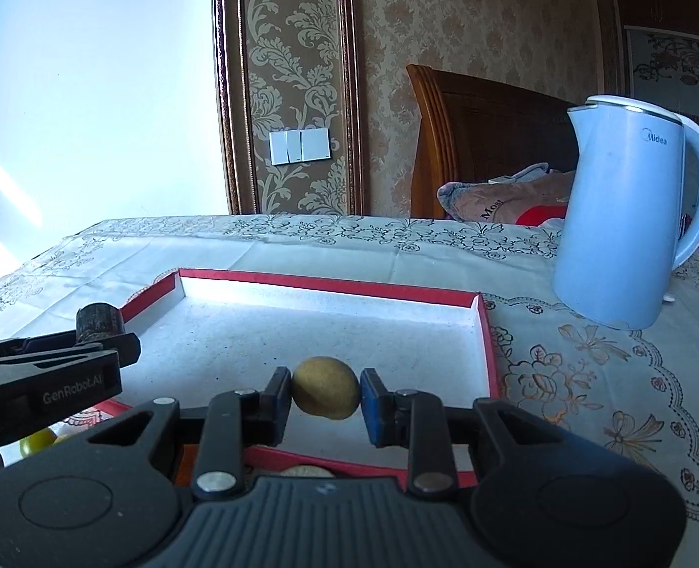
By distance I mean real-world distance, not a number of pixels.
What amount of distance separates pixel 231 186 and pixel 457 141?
0.75m

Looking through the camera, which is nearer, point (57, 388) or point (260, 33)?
point (57, 388)

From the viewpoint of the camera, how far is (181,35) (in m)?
0.72

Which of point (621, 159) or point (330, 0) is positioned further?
point (330, 0)

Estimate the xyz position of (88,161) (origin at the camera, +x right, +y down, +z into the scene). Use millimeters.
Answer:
(-662, -319, 736)

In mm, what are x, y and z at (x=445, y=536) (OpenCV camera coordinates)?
(15, 37, 44)

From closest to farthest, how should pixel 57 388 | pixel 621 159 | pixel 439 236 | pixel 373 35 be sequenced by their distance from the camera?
pixel 57 388, pixel 621 159, pixel 439 236, pixel 373 35

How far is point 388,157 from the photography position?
3.887 ft

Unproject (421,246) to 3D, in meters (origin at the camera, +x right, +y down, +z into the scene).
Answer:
(0.100, -0.053, 0.509)

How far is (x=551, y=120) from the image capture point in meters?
1.49

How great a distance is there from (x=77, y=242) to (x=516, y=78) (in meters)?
1.78

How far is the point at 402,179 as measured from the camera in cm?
124.4

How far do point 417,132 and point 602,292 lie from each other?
104.8 cm

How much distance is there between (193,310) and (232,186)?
61.9cm

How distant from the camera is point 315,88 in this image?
36.26 inches

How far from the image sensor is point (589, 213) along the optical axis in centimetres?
32.1

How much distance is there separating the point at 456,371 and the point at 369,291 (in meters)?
0.11

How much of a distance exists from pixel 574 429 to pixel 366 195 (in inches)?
41.72

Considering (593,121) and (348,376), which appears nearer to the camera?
(348,376)

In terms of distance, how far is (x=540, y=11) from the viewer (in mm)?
1346

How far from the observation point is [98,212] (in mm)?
803

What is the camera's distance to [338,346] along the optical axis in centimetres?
30.8

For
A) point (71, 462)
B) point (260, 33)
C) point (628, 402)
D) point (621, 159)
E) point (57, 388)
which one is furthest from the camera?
point (260, 33)
